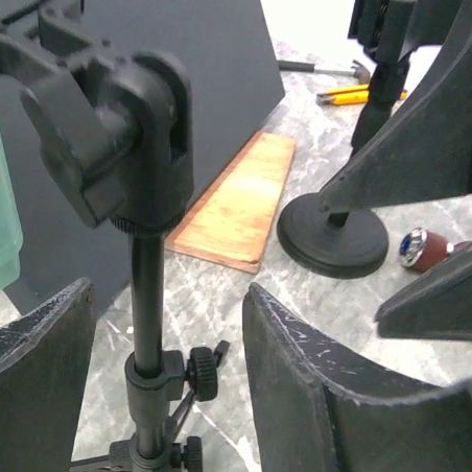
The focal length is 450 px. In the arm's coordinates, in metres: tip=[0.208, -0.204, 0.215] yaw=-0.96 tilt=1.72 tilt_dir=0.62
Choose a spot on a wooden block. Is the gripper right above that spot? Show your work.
Wooden block: at (238, 196)
Spot straight below the gripper: (166, 361)
Gap right in the image ≈ 0.065 m
Gap up in the image ≈ 0.281 m
Image right, in the arm's axes = (cos(yaw), sin(yaw)) = (cos(-0.96), sin(-0.96)) = (0.574, -0.819)
Image up, in the arm's axes = (-sin(yaw), cos(yaw)) = (0.819, 0.574)
Move = gap right · image right + gap up · image up = 0.065 · (0.574, -0.819) + 0.281 · (0.819, 0.574) = (0.267, 0.108) m
Goal = tip + move = (0.208, -0.204) + (0.267, 0.108) = (0.475, -0.096) m
Distance to move = √(0.267² + 0.108²) = 0.288 m
Lined up (within 0.02 m)? 0.288 ≥ 0.02, so no
